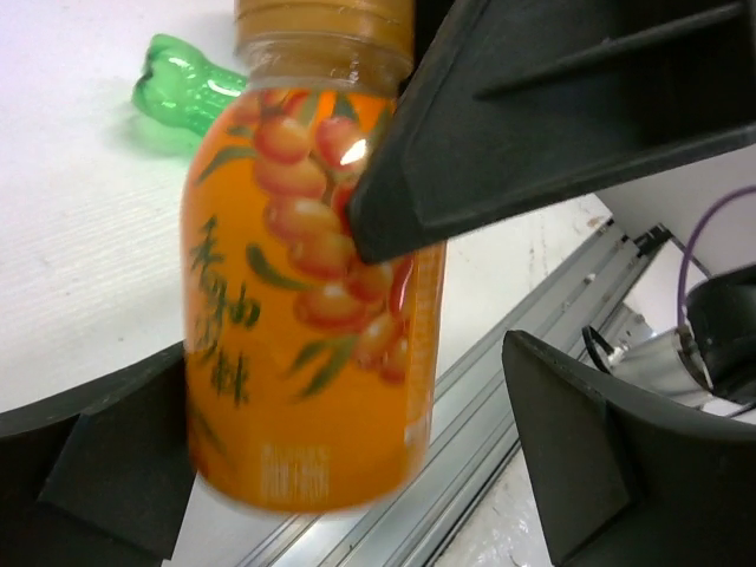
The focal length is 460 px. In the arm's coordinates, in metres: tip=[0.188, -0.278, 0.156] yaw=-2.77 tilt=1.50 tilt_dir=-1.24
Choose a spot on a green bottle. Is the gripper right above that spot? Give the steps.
Green bottle: at (182, 91)
Spot straight below the gripper: (363, 340)
Offset right in the image: about -0.098 m
Offset up in the image: about 0.229 m
Image right, in the arm's axes = (cos(yaw), sin(yaw)) = (cos(-2.77), sin(-2.77)) = (-0.932, -0.363)
Image up, in the arm's axes = (-sin(yaw), cos(yaw)) = (0.363, -0.932)
Move = offset right * image right + offset up * image up = -0.098 * (-0.932, -0.363) + 0.229 * (0.363, -0.932) = (0.174, -0.178) m
Target = tip + move = (0.188, -0.278) + (0.174, -0.178) = (0.362, -0.456) m
Distance to move = sqrt(0.174^2 + (-0.178)^2) = 0.249 m
Lined up (within 0.02 m)? 0.249 >= 0.02, so no
